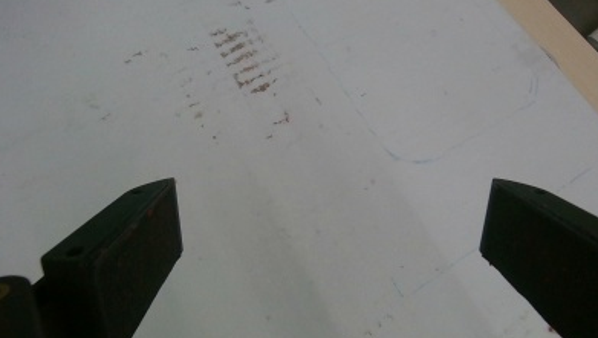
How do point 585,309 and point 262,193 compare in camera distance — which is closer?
point 585,309

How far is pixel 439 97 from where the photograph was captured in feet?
0.945

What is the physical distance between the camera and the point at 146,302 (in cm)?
7.5

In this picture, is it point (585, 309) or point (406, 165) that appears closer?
point (585, 309)

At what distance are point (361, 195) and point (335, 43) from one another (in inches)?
5.51

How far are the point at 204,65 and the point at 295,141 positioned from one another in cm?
10.0

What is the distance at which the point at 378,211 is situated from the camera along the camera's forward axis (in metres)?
0.245

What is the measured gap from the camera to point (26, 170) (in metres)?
0.227

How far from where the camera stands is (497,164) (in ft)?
0.888

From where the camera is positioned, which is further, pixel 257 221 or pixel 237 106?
pixel 237 106

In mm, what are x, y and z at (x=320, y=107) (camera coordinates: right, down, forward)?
(17, -50, 271)

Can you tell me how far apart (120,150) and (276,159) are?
0.113 m

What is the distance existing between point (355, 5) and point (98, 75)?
0.763 feet

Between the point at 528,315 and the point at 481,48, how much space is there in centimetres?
23.4

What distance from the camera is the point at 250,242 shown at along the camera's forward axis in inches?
8.93

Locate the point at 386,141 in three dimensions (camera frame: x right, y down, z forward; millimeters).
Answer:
(70, -22, 267)

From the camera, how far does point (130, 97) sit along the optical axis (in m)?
0.255

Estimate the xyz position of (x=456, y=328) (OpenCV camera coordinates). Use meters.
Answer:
(0.107, 0.108, 0.222)

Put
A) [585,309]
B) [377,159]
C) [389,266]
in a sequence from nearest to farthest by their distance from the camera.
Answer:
[585,309]
[389,266]
[377,159]

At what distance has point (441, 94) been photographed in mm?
290

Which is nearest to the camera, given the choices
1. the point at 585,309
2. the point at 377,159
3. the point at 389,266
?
the point at 585,309

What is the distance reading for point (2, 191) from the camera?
0.723 feet

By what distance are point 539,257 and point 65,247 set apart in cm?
10.0
